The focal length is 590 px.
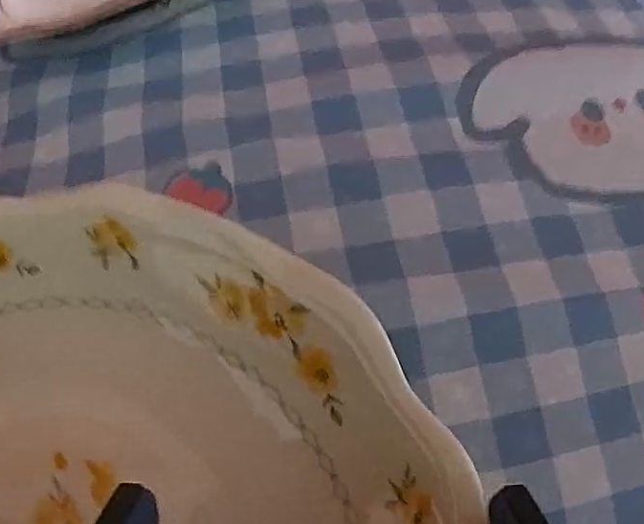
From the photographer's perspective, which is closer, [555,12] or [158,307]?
[158,307]

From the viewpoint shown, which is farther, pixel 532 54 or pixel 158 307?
pixel 532 54

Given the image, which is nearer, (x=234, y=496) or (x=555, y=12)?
(x=234, y=496)

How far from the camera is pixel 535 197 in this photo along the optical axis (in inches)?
7.04

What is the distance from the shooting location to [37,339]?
14.7cm

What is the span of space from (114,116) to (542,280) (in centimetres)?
15.6

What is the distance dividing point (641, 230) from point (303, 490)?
0.13 meters

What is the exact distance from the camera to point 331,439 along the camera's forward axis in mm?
127

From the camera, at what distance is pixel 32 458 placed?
0.455 feet

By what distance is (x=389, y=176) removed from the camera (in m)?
0.18

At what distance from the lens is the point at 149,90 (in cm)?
20.7

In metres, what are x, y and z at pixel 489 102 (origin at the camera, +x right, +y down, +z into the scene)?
(0.058, -0.057, 0.197)

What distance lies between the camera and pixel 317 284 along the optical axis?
126mm

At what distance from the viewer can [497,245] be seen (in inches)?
6.74

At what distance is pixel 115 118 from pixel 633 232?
0.18m

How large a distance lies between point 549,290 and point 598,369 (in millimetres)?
27

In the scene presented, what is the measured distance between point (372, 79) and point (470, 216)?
0.210ft

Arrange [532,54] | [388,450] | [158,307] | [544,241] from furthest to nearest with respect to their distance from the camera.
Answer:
[532,54], [544,241], [158,307], [388,450]

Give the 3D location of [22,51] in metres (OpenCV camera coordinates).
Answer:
(-0.131, -0.098, 0.227)

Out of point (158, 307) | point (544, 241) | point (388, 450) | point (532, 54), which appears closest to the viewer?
point (388, 450)

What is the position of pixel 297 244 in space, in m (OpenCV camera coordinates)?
(-0.007, -0.005, 0.173)

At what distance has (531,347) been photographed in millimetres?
156

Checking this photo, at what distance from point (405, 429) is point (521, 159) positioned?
4.40 inches
